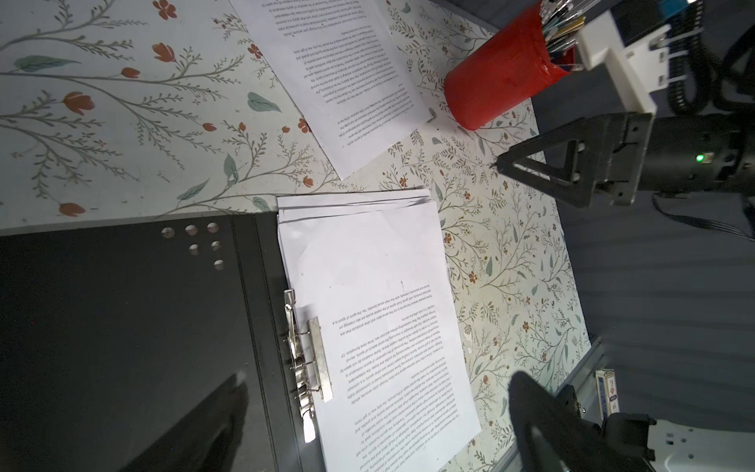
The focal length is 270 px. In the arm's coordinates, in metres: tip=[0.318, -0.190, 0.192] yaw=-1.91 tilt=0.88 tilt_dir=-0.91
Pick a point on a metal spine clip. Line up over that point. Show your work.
Metal spine clip: pixel (300, 362)
Going straight down, the gripper lands at: (267, 340)
Offset right in the picture ≈ 0.030 m
Offset up in the picture ≈ -0.019 m
Picture right, in the arm's axes = (cos(yaw), sin(yaw)) = (cos(-1.91), sin(-1.91)) = (-0.333, -0.943)
Picture up, in the arm's axes = (-sin(yaw), cos(yaw)) = (0.943, -0.333)
Move = offset right * picture right + offset up * picture up = 0.030 * (-0.333, -0.943) + (-0.019) * (0.943, -0.333) = (-0.028, -0.022) m
Target = tip + move = (0.318, -0.190) + (-0.028, -0.022) = (0.290, -0.212) m
Length of the move = sqrt((-0.028)^2 + (-0.022)^2) = 0.036 m
Already lined up (within 0.02 m)? 0.036 >= 0.02, so no
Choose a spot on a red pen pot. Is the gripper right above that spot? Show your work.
Red pen pot: pixel (507, 71)
Going straight down, the gripper lands at: (267, 340)
Offset right in the picture ≈ 0.266 m
Offset up in the picture ≈ 0.323 m
Picture right, in the arm's axes = (cos(yaw), sin(yaw)) = (cos(-1.91), sin(-1.91)) = (-0.333, -0.943)
Picture up, in the arm's axes = (-sin(yaw), cos(yaw)) = (0.943, -0.333)
Move = offset right * picture right + offset up * picture up = 0.266 * (-0.333, -0.943) + 0.323 * (0.943, -0.333) = (0.216, -0.358) m
Target = tip + move = (0.318, -0.190) + (0.216, -0.358) = (0.534, -0.548) m
Length of the move = sqrt(0.216^2 + (-0.358)^2) = 0.418 m
Lined up (within 0.02 m)? 0.418 >= 0.02, so no
